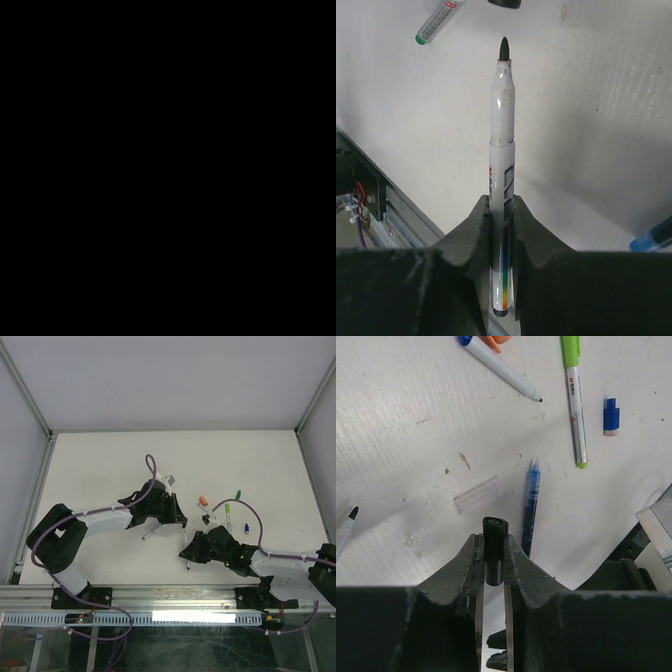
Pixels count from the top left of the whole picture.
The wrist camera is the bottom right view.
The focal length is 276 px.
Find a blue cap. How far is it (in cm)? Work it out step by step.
Pixel: (610, 416)
Endpoints: (611, 397), (611, 435)
Size in pixels = 435 - 397 = 38 px
Physical size ≈ 4.0 cm
Distance = focal length * physical size / size in pixels = 276 * 4.0 / 38 = 29.1 cm
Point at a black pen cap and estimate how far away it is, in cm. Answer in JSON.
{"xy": [494, 526], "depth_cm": 13.8}
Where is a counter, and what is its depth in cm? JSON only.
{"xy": [375, 441], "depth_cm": 15.4}
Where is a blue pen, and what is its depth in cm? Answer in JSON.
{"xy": [531, 500], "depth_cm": 24.6}
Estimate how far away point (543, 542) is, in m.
0.283
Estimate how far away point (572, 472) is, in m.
0.289
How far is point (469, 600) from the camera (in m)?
0.071
